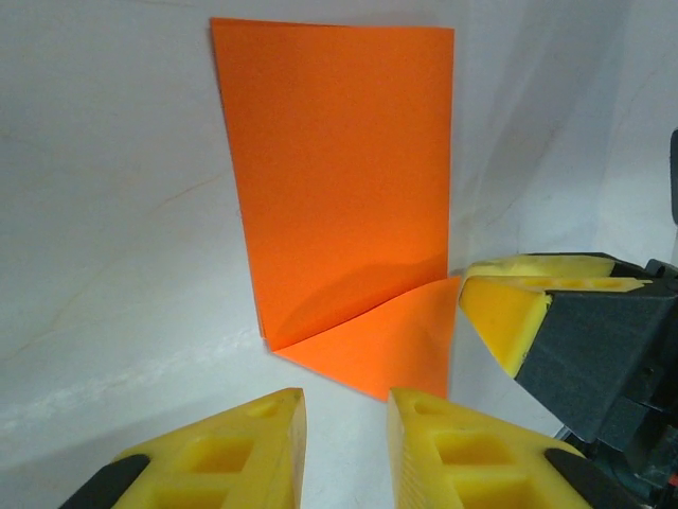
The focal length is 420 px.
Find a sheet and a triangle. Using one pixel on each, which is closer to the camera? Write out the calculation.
Sheet: at (339, 180), depth ≈ 15.0 cm
Triangle: at (387, 345), depth ≈ 18.6 cm
Depths: 15.0 < 18.6
Answer: sheet
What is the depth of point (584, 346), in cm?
14.5
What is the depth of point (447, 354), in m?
0.222
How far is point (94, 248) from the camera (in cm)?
10.3
